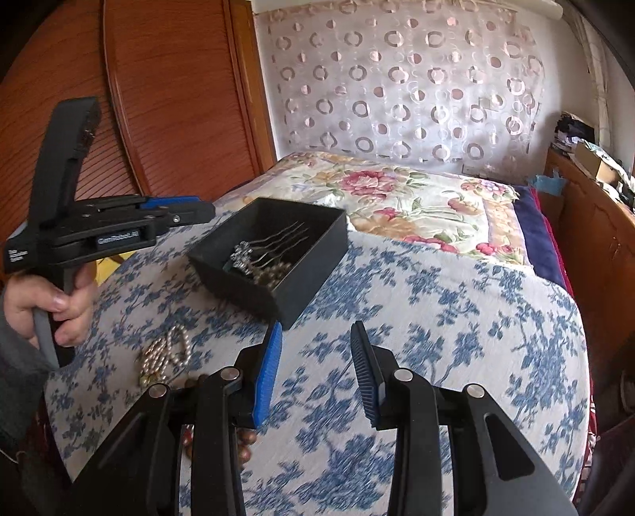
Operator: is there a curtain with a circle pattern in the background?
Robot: yes, there is
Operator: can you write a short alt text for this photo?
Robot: a gripper reaches over a blue and white floral cloth with jewelry and an open box on it, in a bedroom.
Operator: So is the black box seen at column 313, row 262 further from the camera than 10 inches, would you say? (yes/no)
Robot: no
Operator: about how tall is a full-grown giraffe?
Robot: an adult giraffe usually stands around 4.5 to 5.5 metres tall.
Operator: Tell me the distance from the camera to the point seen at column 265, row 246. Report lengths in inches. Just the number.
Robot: 11.5
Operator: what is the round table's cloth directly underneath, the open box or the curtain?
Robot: the open box
